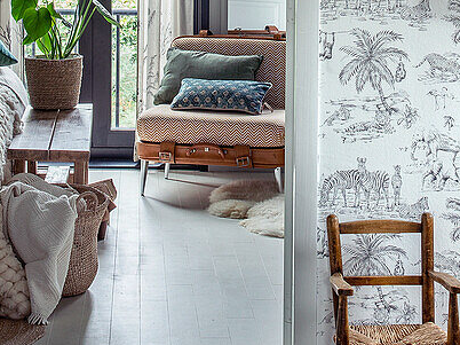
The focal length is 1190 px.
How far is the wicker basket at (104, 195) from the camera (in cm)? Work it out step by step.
Opposite edges: (60, 183), (101, 240)
Real size ≈ 34.2 cm
Size in pixels = √((101 − 60)² + (240 − 183)²) = 70 px
Depth = focal length × real size / size in pixels = 1190 × 34.2 / 70 = 581.4 cm
